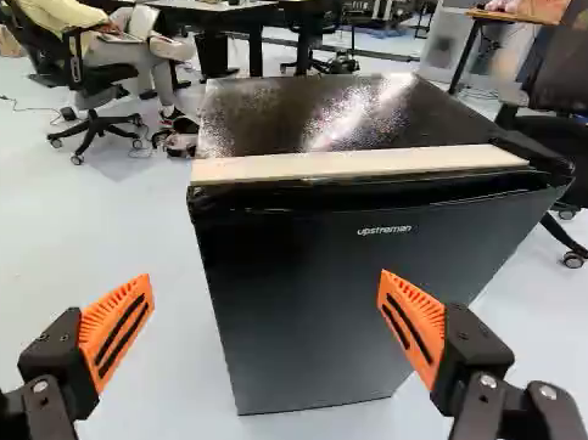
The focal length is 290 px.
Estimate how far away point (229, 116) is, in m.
0.473
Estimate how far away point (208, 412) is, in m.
0.841
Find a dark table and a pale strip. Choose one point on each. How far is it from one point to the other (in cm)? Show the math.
Dark table: pixel (285, 9), depth ~ 184.0 cm
Pale strip: pixel (352, 167), depth ~ 36.1 cm
Gap in the image plane ~ 126.2 cm
Depth gap = 184.0 - 36.1 = 147.9 cm
Total distance = sqrt(gap in the image plane**2 + depth gap**2) = sqrt(126.2**2 + 147.9**2) = 194.4 cm
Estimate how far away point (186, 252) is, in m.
1.326
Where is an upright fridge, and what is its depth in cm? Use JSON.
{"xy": [352, 277], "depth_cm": 42.8}
